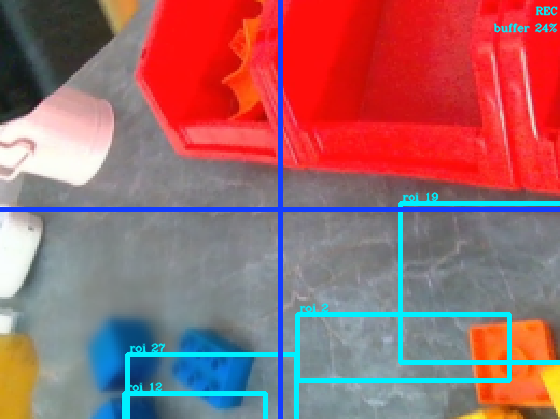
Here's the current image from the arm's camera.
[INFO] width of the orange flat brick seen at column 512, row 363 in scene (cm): 3.3
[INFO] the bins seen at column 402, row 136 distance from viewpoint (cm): 24.3
